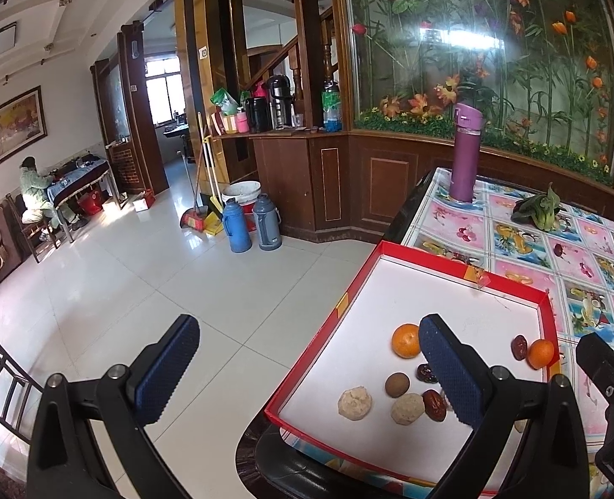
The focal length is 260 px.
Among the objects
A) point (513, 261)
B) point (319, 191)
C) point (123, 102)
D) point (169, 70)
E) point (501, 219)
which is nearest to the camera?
point (513, 261)

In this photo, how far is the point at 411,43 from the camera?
0.97 metres

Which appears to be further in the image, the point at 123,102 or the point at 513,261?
the point at 123,102

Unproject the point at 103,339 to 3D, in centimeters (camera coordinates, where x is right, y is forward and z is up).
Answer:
(-121.4, 113.2, -54.8)

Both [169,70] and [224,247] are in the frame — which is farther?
[169,70]

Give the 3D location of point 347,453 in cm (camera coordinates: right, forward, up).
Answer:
(3.2, 15.8, -16.2)

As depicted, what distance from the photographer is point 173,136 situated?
3.61 metres

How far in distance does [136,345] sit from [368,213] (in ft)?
5.26

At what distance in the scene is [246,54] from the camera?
5.410ft

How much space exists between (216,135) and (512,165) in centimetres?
192.8

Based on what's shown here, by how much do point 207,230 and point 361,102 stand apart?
59.01 inches

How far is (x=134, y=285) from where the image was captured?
5.020 feet

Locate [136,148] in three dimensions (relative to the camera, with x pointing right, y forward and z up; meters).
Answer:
(-2.267, 2.720, 1.325)

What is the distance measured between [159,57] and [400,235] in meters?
5.71

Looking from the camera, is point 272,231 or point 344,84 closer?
point 344,84

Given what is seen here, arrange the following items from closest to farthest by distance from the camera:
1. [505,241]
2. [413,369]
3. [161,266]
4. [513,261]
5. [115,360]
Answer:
[413,369], [513,261], [505,241], [115,360], [161,266]

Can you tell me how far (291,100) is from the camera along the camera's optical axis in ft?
5.16

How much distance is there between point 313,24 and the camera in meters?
1.15

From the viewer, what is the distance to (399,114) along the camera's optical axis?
48.57 inches

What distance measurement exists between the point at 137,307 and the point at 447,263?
1671mm

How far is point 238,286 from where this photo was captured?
1484 mm

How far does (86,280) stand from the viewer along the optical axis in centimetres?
160.2

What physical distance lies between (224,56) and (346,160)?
129.6 cm
